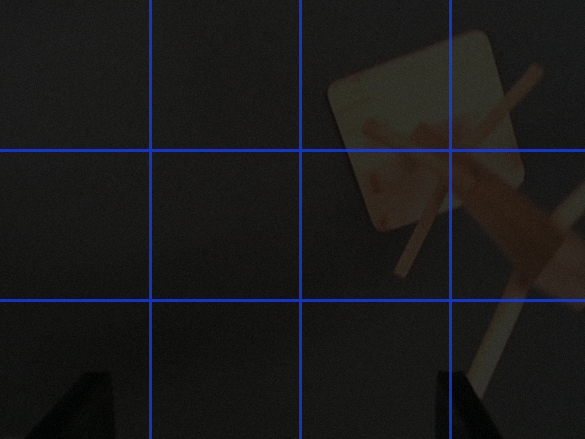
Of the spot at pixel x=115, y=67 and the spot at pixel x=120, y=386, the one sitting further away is the spot at pixel x=120, y=386.
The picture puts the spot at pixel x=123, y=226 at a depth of 590 mm.
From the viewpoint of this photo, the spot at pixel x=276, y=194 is 575 mm away.
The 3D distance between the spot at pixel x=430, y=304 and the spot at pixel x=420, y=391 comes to 110 mm.
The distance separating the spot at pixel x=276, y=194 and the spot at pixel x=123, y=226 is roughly 169 mm.
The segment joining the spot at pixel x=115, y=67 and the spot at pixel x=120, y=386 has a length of 363 mm.
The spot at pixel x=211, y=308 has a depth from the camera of 616 mm.
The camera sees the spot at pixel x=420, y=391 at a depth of 642 mm.
